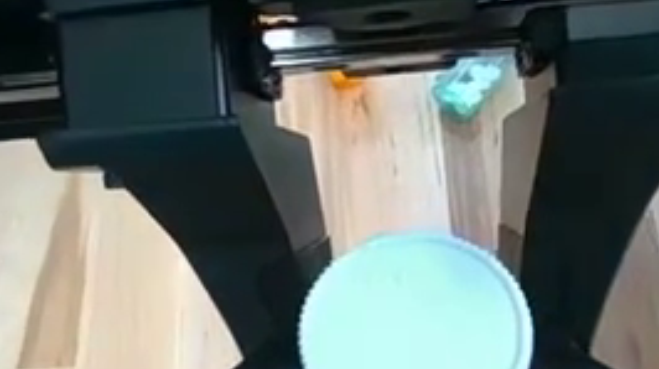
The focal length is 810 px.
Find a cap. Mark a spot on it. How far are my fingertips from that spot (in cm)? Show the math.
Where the fingertips would meet: at (421, 358), depth: about 10.9 cm
Cap: at (417, 315), depth: about 8.9 cm
Forward = object depth - fingertip depth = 8.9 - 10.9 = -2.0 cm
Right of the fingertips: about -0.2 cm
Down from the fingertips: about -0.8 cm
Total distance = sqrt(forward^2 + right^2 + down^2) = sqrt((-2.0)^2 + (-0.2)^2 + (-0.8)^2) = 2.2 cm
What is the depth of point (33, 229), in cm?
41.6
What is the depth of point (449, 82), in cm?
38.7
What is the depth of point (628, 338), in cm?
33.1
